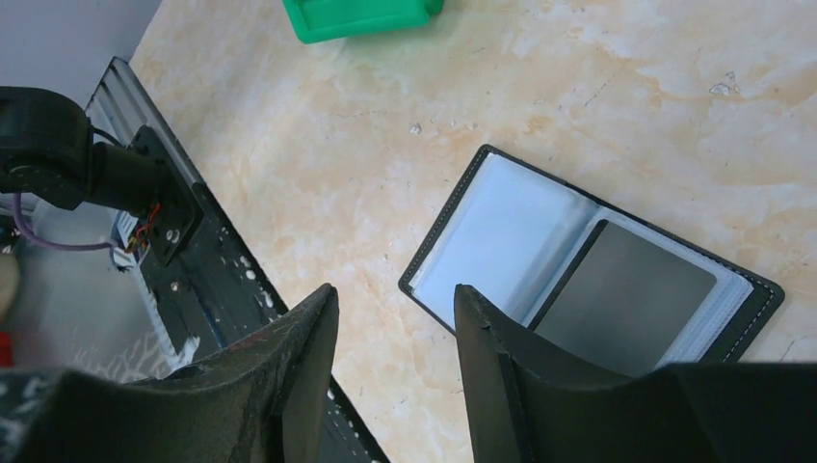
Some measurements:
**Question:** Would an arrow drawn from the gripper pointing away from the grey credit card located at (628, 294) aim to the left or right?
**Answer:** left

**Question:** Hand placement for shoving the grey credit card located at (628, 294) toward the gripper: right or left side of it, from the camera's view?
**Answer:** right

